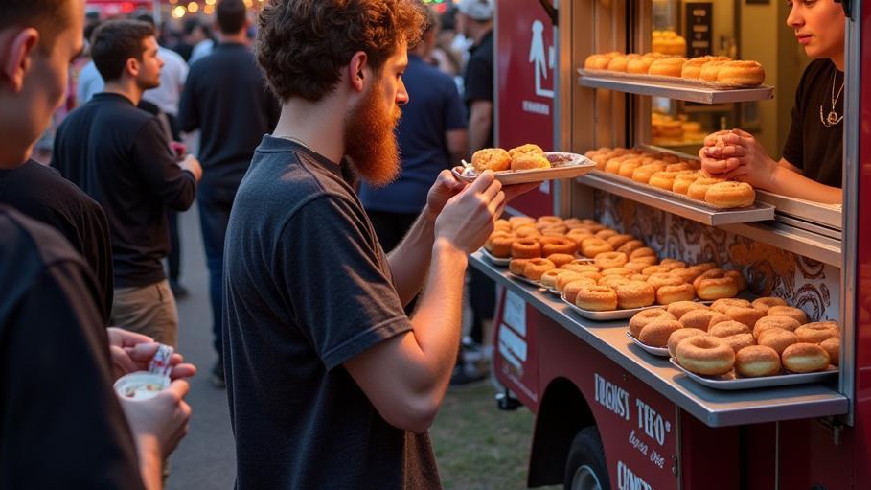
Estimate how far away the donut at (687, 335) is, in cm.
306.4
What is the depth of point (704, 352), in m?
2.85
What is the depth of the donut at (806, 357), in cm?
283.6
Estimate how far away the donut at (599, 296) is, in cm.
357.0
